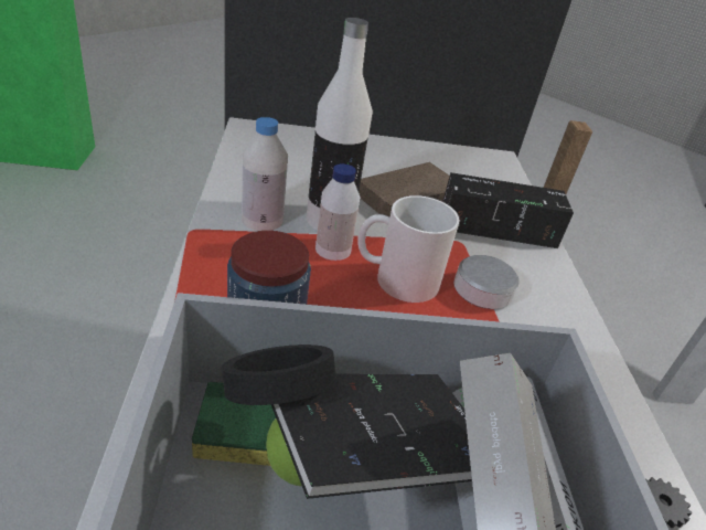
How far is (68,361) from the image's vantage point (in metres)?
1.589

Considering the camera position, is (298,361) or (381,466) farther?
(298,361)

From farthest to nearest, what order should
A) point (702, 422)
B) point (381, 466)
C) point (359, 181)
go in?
point (702, 422) → point (359, 181) → point (381, 466)

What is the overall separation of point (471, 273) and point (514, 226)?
0.570ft

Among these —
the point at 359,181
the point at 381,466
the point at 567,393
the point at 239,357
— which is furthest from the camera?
the point at 359,181

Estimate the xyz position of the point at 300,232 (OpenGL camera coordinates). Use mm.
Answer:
(-79, 49, -864)

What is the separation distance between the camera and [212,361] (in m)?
0.593

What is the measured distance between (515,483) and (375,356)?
23.4 centimetres

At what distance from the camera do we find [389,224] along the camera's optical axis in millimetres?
740

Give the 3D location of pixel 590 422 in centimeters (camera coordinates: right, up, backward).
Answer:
(21.8, -14.4, -52.3)

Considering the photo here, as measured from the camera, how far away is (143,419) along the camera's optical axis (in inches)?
17.01

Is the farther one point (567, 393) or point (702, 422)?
point (702, 422)

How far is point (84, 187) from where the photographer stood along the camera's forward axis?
2.275 metres

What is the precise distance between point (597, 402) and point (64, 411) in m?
1.372

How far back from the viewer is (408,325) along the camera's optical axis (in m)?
0.566

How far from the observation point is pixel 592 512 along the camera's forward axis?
505 millimetres

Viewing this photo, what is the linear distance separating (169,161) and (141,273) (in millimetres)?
781

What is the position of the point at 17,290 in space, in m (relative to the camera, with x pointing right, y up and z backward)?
(-1.045, -0.081, -1.775)

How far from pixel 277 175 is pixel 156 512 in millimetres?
464

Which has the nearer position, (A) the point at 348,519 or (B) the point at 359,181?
(A) the point at 348,519

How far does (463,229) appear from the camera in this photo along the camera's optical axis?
918 millimetres

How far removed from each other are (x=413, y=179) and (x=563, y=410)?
1.687ft

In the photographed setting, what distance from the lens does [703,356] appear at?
5.428ft
